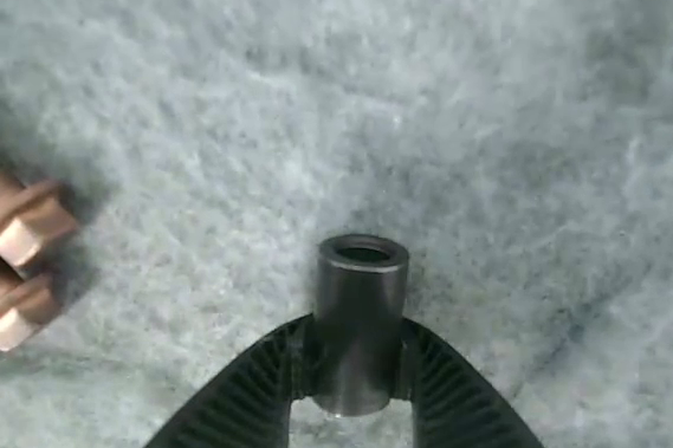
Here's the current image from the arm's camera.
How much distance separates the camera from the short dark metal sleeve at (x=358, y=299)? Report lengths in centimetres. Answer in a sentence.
Its depth is about 10.1 centimeters.
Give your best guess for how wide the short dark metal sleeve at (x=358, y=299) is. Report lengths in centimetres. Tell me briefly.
About 1.7 centimeters.
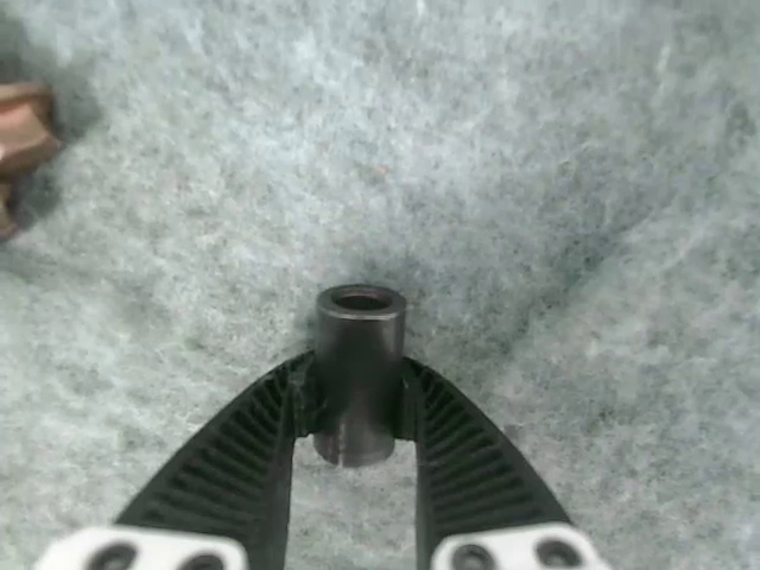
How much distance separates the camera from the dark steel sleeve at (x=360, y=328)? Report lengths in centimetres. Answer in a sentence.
Its depth is about 10.1 centimeters.
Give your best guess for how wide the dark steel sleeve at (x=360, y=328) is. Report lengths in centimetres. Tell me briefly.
About 1.7 centimeters.
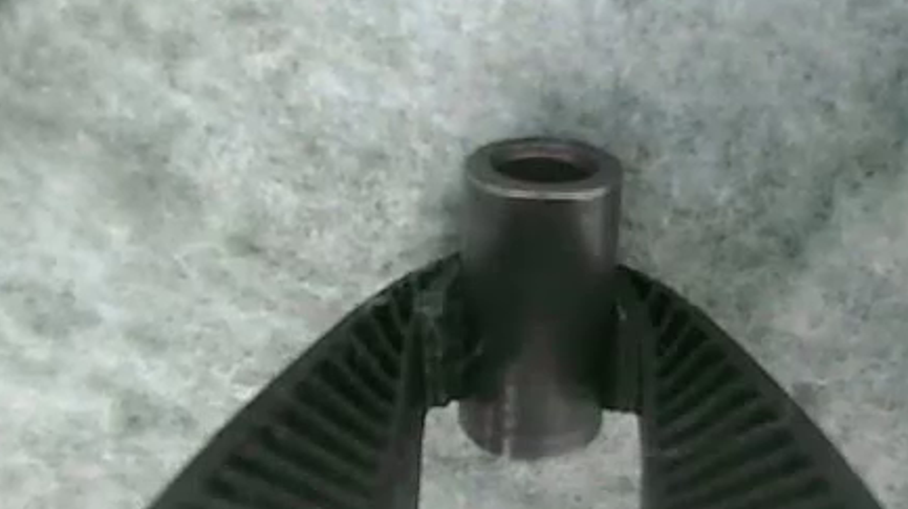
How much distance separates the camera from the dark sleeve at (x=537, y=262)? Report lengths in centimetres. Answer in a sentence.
Its depth is about 10.3 centimeters.
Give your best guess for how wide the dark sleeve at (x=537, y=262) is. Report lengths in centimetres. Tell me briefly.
About 1.7 centimeters.
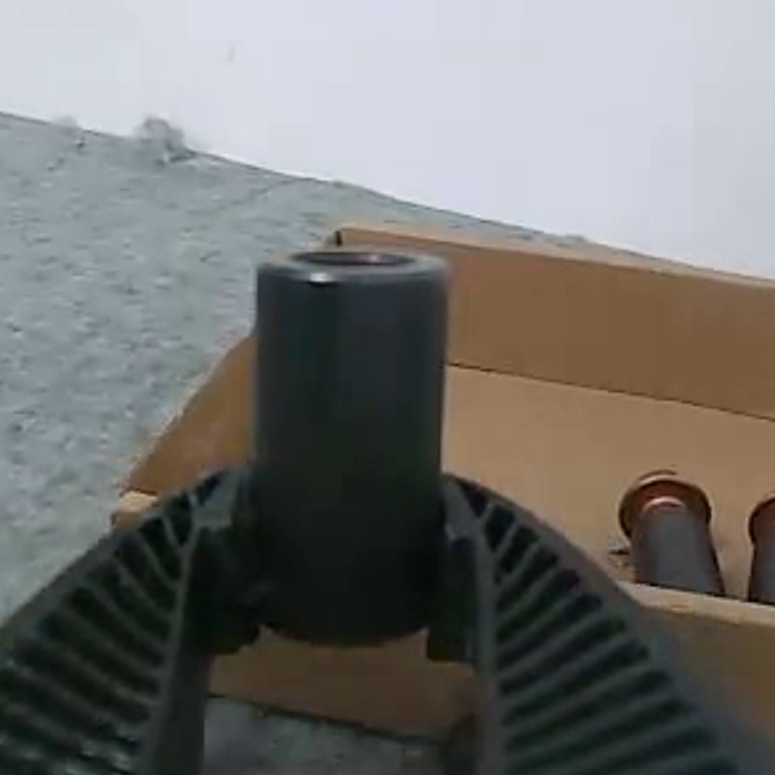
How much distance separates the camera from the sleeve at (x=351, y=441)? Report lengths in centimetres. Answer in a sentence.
Its depth is about 11.2 centimeters.
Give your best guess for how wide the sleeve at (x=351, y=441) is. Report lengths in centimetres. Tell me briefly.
About 1.8 centimeters.
